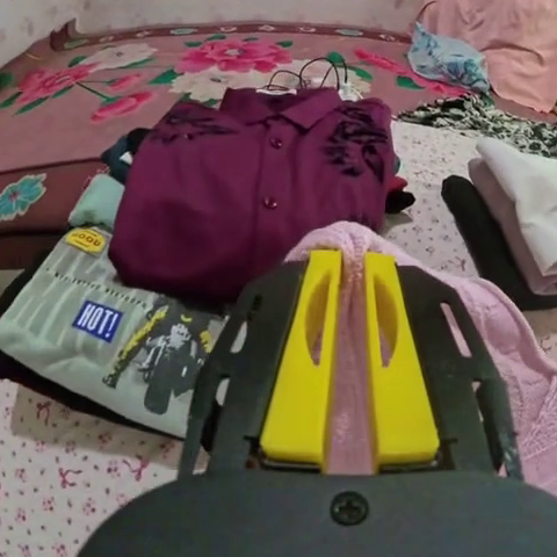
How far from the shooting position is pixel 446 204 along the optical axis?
509mm

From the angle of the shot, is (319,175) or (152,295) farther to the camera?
(319,175)

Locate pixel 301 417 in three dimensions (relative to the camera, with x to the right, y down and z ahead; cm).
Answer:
(0.4, 3.1, 7.0)

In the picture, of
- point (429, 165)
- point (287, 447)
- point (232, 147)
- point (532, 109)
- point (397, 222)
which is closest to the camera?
point (287, 447)

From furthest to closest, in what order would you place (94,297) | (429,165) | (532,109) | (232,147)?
1. (532,109)
2. (429,165)
3. (232,147)
4. (94,297)

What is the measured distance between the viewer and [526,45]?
3.098 ft

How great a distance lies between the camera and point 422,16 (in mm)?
1499

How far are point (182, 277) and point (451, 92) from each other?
1325 mm

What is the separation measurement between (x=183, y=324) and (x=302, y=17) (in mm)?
2210

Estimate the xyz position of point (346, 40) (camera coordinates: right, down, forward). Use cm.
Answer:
(31.4, -131.2, 148.1)

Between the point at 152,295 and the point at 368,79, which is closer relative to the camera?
the point at 152,295

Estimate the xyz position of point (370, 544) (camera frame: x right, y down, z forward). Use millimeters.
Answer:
(12, 44, 42)

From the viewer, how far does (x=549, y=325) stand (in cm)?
35.4

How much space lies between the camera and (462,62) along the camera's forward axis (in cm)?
103.7

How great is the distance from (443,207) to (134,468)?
1.901 ft

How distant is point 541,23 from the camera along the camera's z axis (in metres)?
0.842

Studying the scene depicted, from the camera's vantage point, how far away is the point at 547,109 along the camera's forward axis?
40.93 inches

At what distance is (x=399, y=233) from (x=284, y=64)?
107.5 centimetres

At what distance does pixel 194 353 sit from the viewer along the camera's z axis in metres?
0.287

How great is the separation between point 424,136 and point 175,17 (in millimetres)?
1988

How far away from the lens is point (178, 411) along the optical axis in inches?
10.42

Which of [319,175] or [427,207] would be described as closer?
[319,175]

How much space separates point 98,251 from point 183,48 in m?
1.530
